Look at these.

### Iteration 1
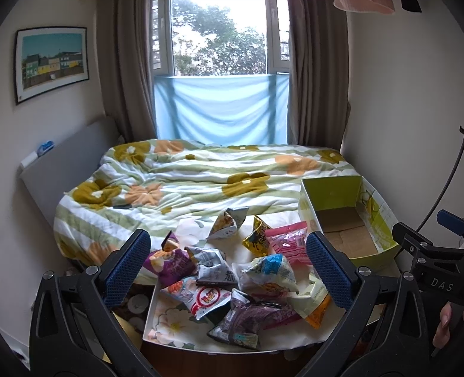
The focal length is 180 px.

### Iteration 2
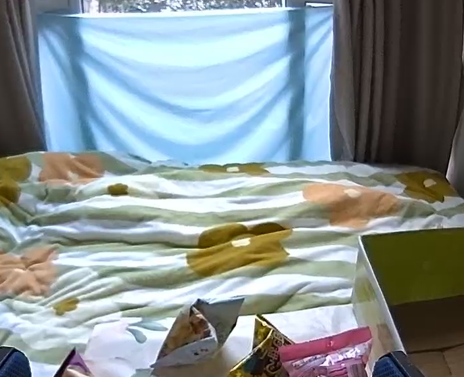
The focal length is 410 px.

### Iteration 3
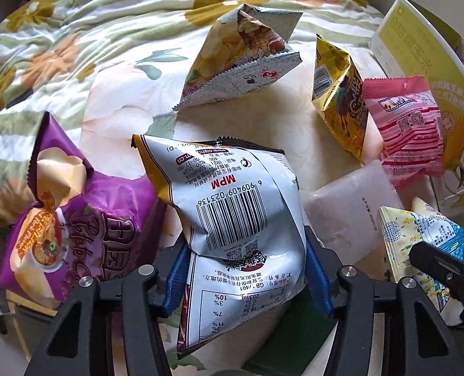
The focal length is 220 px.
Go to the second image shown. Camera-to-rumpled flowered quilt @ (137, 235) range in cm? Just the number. 114.9
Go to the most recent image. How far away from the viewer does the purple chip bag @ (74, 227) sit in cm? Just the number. 8.8
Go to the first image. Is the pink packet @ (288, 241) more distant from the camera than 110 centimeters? No.
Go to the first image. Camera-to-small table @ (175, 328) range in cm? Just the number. 32.0
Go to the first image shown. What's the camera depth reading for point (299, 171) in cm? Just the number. 117.9
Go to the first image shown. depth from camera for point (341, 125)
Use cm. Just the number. 139.3
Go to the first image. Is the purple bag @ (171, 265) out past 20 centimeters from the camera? Yes.
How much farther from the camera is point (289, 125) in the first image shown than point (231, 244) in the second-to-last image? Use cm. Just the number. 40.6
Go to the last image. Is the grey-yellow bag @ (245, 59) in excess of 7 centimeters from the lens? Yes.
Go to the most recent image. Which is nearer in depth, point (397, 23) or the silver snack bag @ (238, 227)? silver snack bag @ (238, 227)
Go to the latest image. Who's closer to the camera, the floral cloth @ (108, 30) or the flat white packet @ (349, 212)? flat white packet
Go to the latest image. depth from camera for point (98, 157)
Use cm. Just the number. 17.1
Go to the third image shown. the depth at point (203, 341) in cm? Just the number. 7.3
